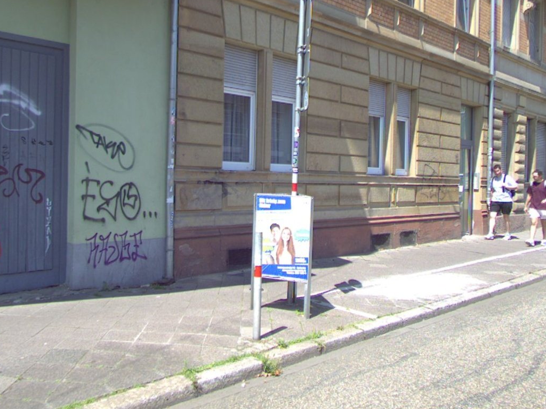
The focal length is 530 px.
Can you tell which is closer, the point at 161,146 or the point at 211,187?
the point at 161,146

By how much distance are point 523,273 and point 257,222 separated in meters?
5.36

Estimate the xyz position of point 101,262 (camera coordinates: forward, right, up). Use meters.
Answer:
(6.41, -2.12, -0.69)

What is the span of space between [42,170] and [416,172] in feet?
27.9

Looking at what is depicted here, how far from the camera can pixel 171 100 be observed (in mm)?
6939

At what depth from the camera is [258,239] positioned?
4771 mm

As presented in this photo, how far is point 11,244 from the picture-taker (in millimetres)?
5780

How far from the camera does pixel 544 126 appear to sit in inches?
730

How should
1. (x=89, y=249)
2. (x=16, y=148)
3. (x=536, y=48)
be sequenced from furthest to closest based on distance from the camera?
(x=536, y=48), (x=89, y=249), (x=16, y=148)

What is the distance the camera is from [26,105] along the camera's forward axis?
582 cm

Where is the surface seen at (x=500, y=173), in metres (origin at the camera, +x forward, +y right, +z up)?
(14.11, 5.73, 0.77)

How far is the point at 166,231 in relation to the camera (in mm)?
7113

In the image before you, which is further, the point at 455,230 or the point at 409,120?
the point at 455,230

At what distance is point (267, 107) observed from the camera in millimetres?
8467

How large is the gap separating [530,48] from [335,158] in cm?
1031

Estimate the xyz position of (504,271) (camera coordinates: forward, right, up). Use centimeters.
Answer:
(907, 371, -104)

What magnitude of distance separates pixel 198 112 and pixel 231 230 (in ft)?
5.79

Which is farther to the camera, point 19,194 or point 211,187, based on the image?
point 211,187

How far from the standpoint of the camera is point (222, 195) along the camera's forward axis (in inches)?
309

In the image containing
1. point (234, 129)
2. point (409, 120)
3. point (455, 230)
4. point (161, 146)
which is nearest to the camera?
point (161, 146)

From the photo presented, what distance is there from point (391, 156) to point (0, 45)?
8.01 metres

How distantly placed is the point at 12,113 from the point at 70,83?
77 cm

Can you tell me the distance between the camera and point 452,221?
43.5 feet
